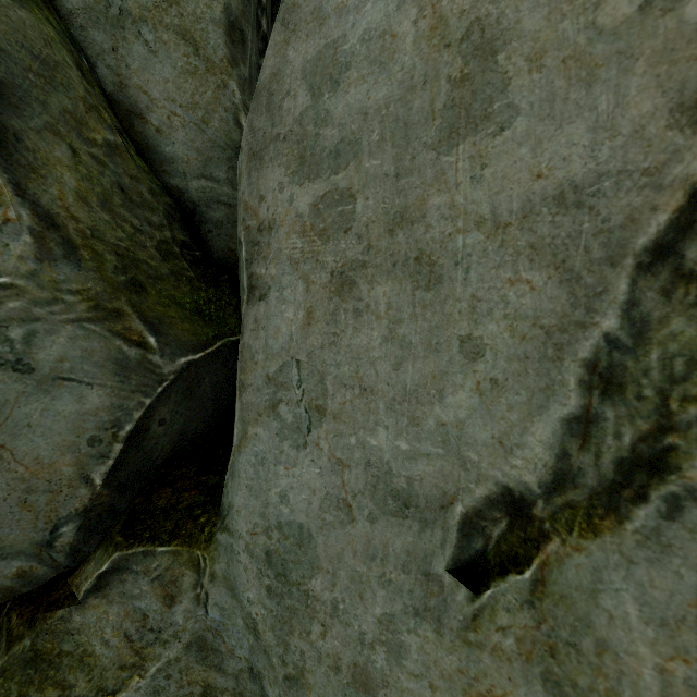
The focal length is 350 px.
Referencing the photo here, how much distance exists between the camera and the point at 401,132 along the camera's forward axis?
40.0 inches

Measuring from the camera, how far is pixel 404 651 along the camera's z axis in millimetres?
927

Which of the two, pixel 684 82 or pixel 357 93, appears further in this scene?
pixel 357 93

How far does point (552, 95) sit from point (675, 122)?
26cm

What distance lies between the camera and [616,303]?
0.80 m

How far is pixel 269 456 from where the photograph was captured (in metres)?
1.20

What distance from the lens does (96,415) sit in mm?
1460

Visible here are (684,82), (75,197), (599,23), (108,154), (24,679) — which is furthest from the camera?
(108,154)

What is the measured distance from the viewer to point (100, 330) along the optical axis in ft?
4.88

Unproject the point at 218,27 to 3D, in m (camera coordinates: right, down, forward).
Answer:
(-0.82, -2.01, 2.19)

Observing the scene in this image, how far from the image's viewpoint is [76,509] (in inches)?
56.7

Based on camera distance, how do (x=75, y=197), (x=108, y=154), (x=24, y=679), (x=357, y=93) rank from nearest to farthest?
(x=357, y=93) < (x=24, y=679) < (x=75, y=197) < (x=108, y=154)

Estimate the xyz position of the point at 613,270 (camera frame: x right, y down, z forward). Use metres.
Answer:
(0.61, -0.18, 0.80)

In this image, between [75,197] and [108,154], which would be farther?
[108,154]

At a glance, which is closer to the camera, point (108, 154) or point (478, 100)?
point (478, 100)

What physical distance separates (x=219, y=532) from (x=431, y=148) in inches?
57.6

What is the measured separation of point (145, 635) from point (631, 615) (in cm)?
151

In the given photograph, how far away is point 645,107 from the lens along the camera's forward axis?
2.52 ft

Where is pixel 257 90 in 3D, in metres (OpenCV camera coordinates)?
(-0.35, -1.00, 1.36)

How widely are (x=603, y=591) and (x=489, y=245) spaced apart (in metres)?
0.82

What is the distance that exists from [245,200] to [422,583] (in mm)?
1412

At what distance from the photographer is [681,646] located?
67 centimetres

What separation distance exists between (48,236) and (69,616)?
1.46 metres
